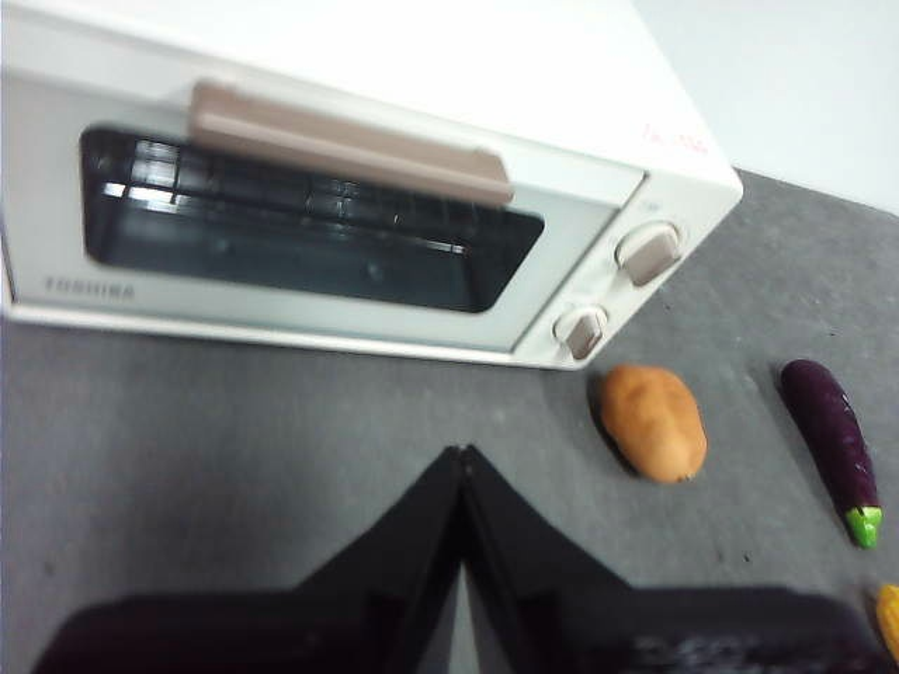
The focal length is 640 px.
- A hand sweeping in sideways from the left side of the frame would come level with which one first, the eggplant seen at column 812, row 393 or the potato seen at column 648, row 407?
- the potato
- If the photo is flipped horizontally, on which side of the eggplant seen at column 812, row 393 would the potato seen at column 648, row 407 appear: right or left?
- right
